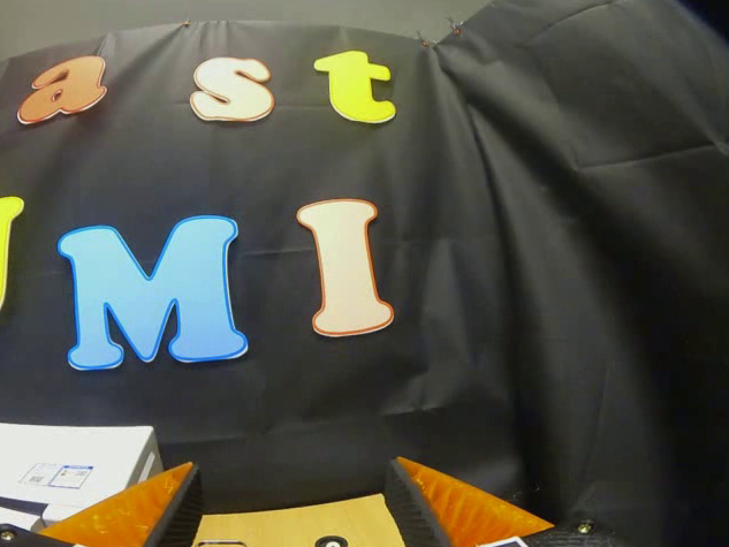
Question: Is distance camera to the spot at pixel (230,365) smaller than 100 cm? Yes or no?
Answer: Yes.

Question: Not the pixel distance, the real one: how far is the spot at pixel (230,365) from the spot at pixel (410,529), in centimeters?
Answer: I'd say 56.9 cm.

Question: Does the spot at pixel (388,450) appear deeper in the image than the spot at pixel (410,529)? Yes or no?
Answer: Yes.

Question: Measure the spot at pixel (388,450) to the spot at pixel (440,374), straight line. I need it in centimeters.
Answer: It's about 20.6 cm.

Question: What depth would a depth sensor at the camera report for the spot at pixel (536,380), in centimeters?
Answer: The spot at pixel (536,380) sits about 68.2 cm away.

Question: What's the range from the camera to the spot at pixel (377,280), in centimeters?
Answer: Its depth is about 74.3 cm.

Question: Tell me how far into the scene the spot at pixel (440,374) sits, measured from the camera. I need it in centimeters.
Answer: Around 73.3 cm.

